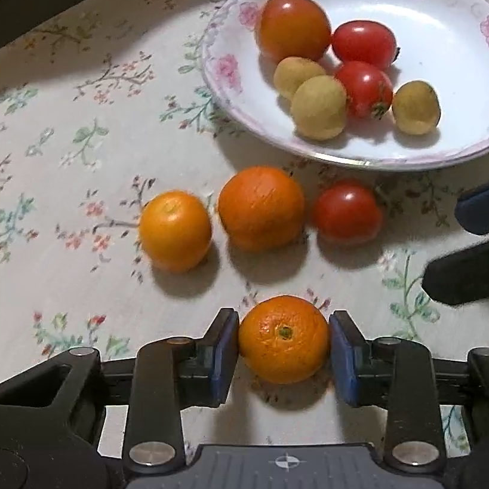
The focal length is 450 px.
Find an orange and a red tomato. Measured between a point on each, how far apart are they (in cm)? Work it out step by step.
Orange: pixel (282, 336), depth ≈ 14.6 cm
Red tomato: pixel (359, 39), depth ≈ 21.9 cm
Difference in the image plane ≈ 13.8 cm
Depth difference = 21.9 - 14.6 = 7.3 cm
Straight-line distance = sqrt(difference in the image plane^2 + depth difference^2) = sqrt(13.8^2 + 7.3^2) = 15.6 cm
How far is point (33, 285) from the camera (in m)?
0.192
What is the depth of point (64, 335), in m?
0.178
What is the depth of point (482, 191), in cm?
14.9
